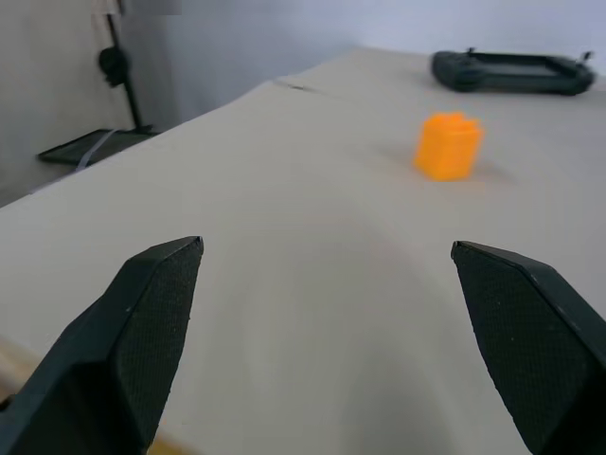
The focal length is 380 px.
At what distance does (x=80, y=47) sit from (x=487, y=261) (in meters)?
0.975

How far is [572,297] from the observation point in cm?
6.7

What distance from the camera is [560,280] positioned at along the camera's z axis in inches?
2.84

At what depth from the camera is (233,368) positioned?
0.133m

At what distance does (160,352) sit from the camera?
0.235 feet

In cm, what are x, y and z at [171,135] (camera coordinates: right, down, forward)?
(-12.1, -8.7, 34.4)

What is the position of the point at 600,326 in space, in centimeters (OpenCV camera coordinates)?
(5.0, 1.6, 6.2)

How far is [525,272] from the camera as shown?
7.4cm

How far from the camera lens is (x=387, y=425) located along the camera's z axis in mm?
116

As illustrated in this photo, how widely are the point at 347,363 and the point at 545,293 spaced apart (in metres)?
0.084

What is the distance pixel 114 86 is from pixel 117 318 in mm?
930

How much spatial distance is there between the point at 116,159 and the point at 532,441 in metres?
0.312

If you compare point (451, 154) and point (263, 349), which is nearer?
point (263, 349)

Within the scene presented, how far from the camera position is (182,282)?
8.6 centimetres

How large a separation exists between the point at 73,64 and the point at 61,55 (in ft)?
0.087

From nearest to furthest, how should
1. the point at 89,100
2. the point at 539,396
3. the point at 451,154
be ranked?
the point at 539,396 < the point at 451,154 < the point at 89,100

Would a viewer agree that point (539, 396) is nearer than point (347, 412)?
Yes

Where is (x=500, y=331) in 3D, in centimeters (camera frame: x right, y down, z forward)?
(4.2, 2.2, 7.9)

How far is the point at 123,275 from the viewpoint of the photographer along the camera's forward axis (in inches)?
2.80

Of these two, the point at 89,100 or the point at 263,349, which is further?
the point at 89,100

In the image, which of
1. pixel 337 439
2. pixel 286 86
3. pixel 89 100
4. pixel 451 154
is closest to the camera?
pixel 337 439

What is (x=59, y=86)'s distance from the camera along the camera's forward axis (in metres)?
0.794

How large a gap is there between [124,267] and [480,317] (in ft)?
0.260
